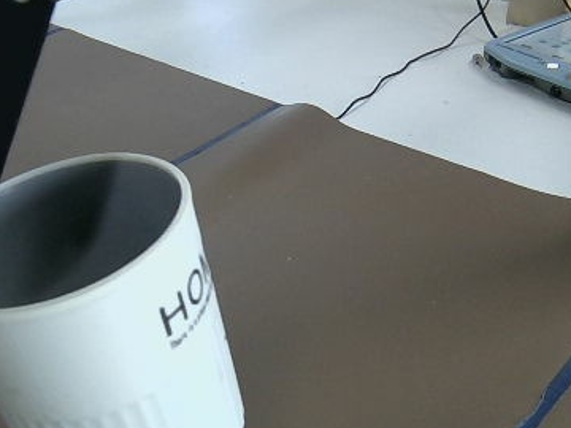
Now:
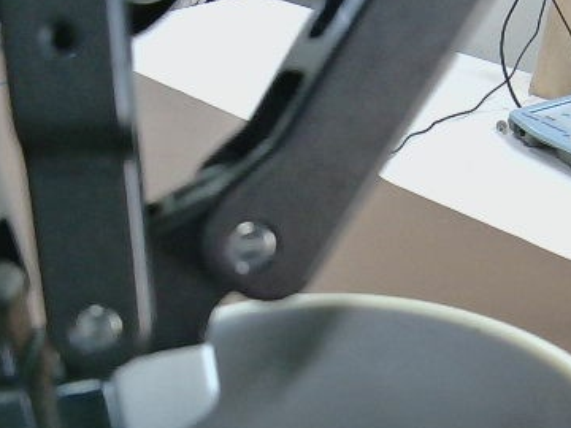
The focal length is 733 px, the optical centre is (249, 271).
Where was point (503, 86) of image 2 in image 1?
[478, 17]
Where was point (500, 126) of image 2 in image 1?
[476, 59]
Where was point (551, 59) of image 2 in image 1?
out of view
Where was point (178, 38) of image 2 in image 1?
[148, 1]
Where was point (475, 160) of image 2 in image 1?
[449, 98]
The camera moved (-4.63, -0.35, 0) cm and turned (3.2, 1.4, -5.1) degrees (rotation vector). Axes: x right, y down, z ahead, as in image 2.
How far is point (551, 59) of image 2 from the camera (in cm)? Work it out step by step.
Same point in image 1: out of view, so can't triangulate
Estimated depth ≈ 116.3 cm
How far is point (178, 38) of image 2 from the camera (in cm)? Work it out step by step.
Same point in image 1: (148, 1)
Lens distortion: small
Corrected for the turn = (148, 1) rotated by (-3.2, -1.4, 5.1) degrees = (154, 37)
Parallax in x = 154 - 178 = -24 px
Pixels from centre = 154 - 249 = -95 px
Depth = (focal length * move right - pixels from centre * move ahead) / parallax = (733 * (-4.63) - (-95) * 0) / (-24) = (-3393.79 - 0) / (-24) = -3393.79 / (-24) = 141.4 cm
